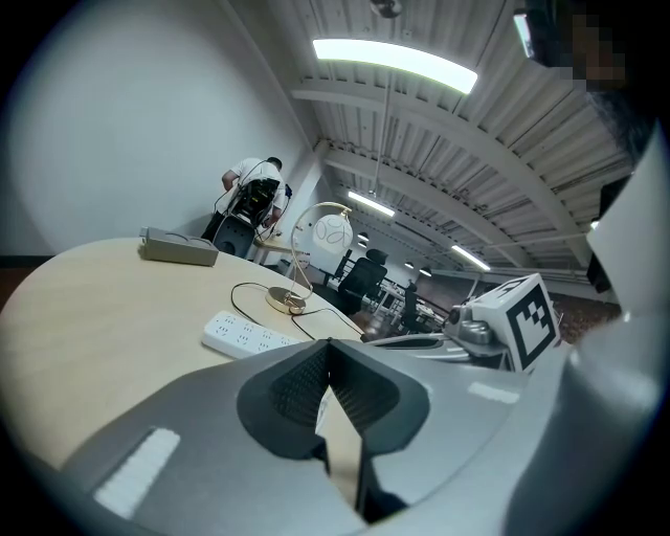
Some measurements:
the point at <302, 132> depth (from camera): 7.2 ft.
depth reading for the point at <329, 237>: 1.5 ft.
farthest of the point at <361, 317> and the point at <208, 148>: The point at <361, 317>.
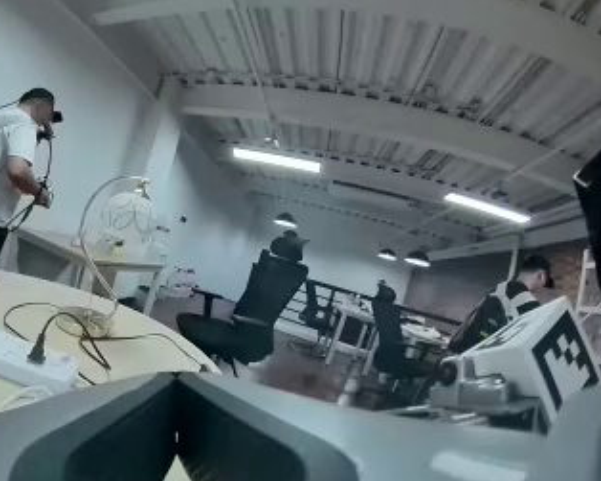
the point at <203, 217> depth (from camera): 16.0 ft.
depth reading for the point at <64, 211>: 6.4 ft.
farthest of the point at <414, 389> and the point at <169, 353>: The point at <414, 389>.
